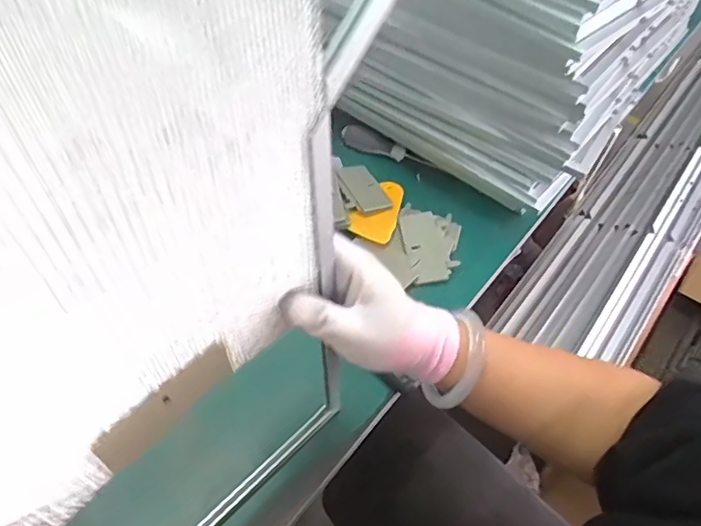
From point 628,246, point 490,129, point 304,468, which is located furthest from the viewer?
point 628,246

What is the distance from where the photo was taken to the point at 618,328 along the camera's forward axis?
1.01m

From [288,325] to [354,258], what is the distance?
0.06m

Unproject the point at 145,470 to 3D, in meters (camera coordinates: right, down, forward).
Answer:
(-0.181, 0.183, 0.482)

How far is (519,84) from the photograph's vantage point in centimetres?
53.0

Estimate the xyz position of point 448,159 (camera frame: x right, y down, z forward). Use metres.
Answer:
(0.115, -0.121, 0.643)

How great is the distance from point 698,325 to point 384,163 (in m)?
0.80

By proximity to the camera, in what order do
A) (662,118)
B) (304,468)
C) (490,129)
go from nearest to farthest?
(304,468), (490,129), (662,118)

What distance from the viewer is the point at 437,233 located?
0.62 meters

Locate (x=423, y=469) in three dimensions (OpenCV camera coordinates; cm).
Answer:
(8.7, 24.6, 65.1)

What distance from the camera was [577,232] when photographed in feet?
3.05

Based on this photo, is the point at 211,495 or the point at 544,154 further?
the point at 544,154

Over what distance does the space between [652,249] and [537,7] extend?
0.57m

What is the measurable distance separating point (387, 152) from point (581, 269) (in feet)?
1.55

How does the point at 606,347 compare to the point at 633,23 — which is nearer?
the point at 633,23

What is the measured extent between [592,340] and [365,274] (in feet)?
2.75

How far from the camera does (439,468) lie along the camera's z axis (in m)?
0.64

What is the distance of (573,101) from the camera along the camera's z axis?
1.642 ft

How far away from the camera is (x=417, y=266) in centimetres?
61.3

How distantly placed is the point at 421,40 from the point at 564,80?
15.2 cm

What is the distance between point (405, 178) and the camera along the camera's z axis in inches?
27.89

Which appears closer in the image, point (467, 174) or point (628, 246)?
point (467, 174)

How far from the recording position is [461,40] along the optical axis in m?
0.53
